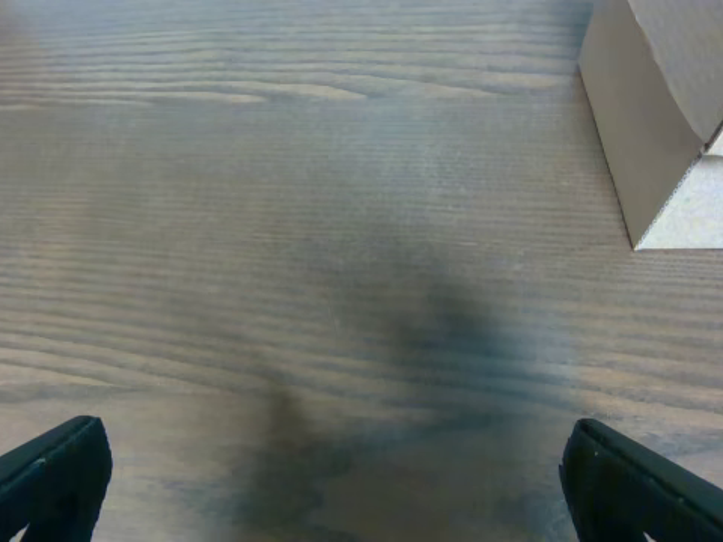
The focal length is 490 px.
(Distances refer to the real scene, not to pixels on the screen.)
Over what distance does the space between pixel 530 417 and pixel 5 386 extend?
8.61 inches

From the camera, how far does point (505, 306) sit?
20.7 cm

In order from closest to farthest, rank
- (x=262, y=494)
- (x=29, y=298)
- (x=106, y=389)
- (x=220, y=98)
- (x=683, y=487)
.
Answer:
(x=683, y=487) < (x=262, y=494) < (x=106, y=389) < (x=29, y=298) < (x=220, y=98)

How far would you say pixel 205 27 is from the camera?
0.34 meters

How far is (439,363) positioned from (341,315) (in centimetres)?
4.5

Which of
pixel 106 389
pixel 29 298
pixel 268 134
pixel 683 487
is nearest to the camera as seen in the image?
pixel 683 487

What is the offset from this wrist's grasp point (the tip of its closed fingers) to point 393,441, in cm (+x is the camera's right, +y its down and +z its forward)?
(1.9, 2.9, 8.6)

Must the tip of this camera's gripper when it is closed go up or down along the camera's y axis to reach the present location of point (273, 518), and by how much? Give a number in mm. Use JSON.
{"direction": "down", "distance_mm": 53}

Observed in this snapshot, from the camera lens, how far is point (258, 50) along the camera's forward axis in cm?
31.8

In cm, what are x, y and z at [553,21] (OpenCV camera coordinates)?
(11.8, -15.4, 30.8)

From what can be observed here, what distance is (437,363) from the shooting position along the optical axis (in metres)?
0.20

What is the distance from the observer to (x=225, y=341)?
20.7 centimetres

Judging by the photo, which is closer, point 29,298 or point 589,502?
point 589,502

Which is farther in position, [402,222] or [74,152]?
[74,152]

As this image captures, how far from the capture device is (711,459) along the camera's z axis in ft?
0.56

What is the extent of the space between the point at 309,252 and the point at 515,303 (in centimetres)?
9.4

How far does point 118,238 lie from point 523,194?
202 mm

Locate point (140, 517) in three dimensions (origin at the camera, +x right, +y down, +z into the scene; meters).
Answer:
(-0.081, 0.090, 0.172)

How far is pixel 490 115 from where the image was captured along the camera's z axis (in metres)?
0.27

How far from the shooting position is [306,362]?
7.87 inches

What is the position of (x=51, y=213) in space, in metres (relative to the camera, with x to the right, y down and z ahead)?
(-0.168, -0.032, 0.254)

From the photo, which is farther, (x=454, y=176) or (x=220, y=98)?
(x=220, y=98)

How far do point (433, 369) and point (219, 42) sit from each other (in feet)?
0.87

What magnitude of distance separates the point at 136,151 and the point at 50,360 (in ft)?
0.42

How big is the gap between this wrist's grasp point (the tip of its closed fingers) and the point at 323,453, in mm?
92

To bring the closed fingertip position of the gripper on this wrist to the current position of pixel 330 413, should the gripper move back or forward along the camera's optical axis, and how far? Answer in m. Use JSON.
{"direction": "forward", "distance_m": 0.093}

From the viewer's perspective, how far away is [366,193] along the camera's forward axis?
245 millimetres
